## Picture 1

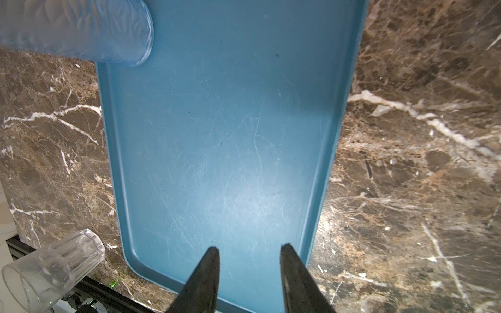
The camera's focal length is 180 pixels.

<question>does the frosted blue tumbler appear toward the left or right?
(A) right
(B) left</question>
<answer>B</answer>
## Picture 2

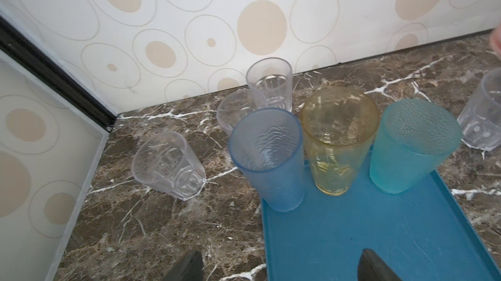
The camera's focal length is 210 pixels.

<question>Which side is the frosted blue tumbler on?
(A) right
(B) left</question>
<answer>A</answer>
